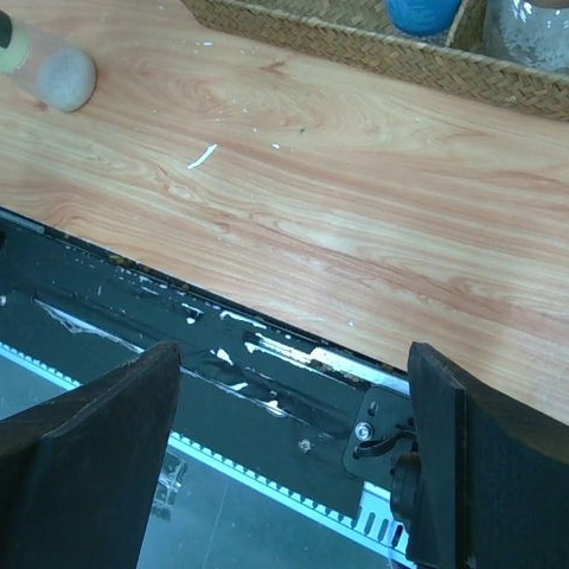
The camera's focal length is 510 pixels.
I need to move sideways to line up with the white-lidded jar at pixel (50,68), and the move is 9.3 inches left.
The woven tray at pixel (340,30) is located 11.5 inches from the end effector's fingertips.
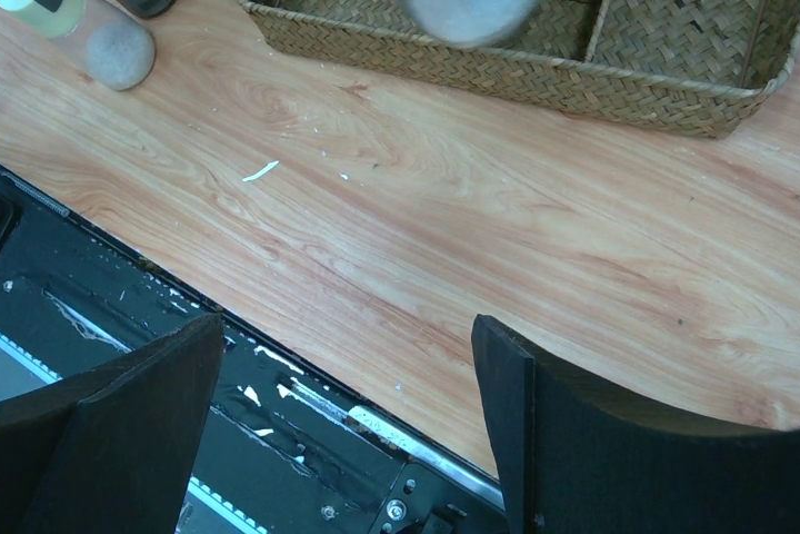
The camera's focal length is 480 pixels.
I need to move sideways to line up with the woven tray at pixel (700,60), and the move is 9.1 inches right.
